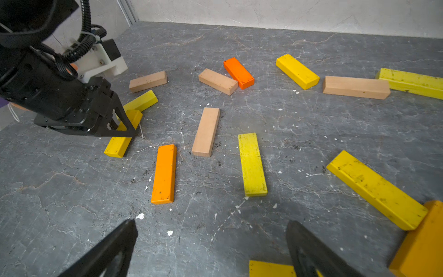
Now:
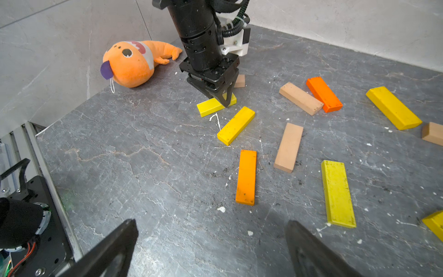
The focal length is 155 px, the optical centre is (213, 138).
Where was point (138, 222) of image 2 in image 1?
[44, 262]
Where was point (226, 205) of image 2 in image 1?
[145, 211]
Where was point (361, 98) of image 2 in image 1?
[272, 69]
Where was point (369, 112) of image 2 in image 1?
[279, 80]
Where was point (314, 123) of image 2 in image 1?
[232, 101]
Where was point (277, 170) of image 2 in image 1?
[198, 157]
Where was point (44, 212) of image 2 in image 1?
out of view
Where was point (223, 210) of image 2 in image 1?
[141, 217]
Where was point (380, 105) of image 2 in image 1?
[286, 71]
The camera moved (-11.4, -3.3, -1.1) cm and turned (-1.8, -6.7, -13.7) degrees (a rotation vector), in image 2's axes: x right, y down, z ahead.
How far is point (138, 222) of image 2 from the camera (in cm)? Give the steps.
In image 1: (44, 262)
Lens distortion: small, but non-square pixels can throw off triangulation
Depth by eye: about 25.8 cm
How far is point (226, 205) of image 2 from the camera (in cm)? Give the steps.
In image 1: (145, 211)
Lens distortion: small, but non-square pixels can throw off triangulation
Depth by eye: about 25.4 cm
